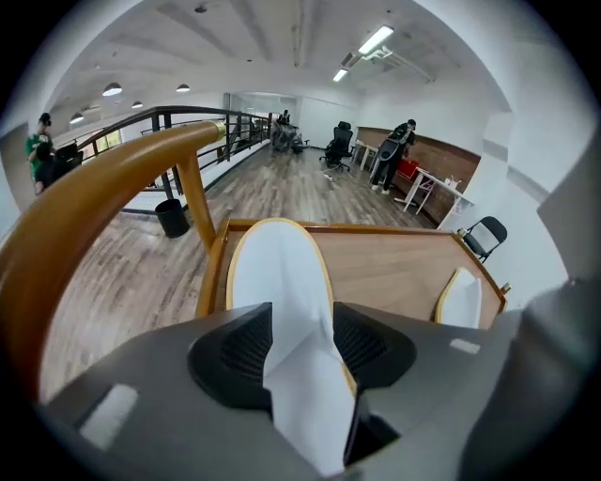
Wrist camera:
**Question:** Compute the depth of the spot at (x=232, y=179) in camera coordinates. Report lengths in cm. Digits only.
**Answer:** 190.6

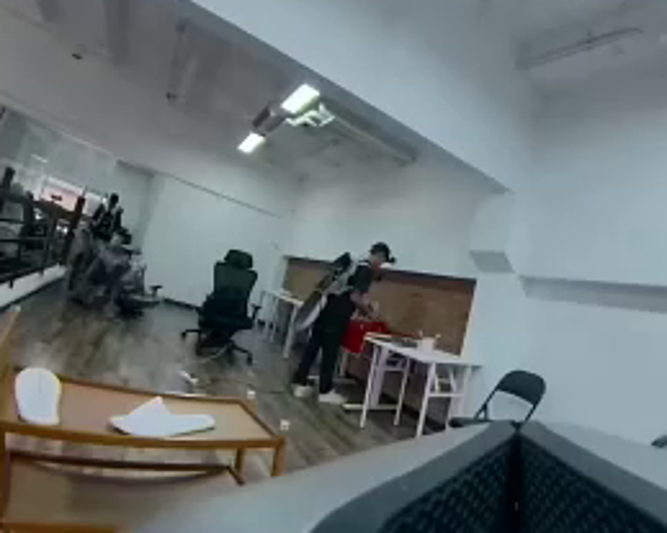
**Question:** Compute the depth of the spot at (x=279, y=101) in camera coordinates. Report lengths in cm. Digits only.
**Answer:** 439.0

